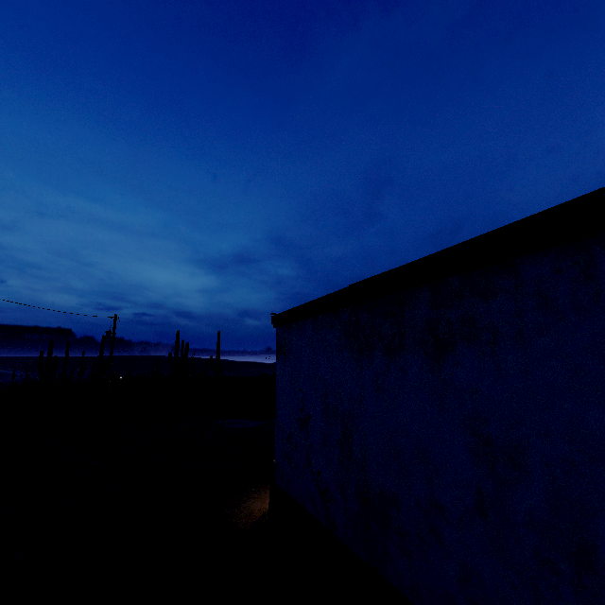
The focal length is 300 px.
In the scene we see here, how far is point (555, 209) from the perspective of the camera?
2141mm

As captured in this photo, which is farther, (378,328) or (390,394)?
(378,328)

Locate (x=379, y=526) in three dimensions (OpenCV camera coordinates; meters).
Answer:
(0.89, 2.59, 3.51)

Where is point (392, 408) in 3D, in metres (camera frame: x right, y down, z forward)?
(1.04, 1.22, 3.47)

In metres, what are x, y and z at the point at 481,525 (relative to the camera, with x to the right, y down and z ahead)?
(1.48, 1.84, 2.49)

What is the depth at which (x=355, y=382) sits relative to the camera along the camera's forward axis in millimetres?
4109

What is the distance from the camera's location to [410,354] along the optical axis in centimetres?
330

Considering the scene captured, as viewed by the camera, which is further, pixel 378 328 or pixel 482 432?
pixel 378 328

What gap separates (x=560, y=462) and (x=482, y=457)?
1.85 feet

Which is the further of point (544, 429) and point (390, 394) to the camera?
point (390, 394)

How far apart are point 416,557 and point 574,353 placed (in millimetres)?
2514

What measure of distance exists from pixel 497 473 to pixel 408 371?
1153mm

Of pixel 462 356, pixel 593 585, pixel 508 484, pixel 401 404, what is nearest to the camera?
pixel 593 585

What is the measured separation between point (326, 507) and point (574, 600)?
122 inches

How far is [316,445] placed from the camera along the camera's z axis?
4879mm

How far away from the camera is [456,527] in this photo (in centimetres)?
269

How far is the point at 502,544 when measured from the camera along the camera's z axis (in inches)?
92.3

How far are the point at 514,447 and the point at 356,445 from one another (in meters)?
2.05

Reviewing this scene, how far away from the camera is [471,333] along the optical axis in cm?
271

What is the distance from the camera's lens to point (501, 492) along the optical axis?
2381 mm

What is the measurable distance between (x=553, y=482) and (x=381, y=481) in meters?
1.86

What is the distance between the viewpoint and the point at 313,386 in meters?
5.12

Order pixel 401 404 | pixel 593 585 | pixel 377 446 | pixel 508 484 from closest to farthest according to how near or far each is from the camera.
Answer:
pixel 593 585 → pixel 508 484 → pixel 401 404 → pixel 377 446
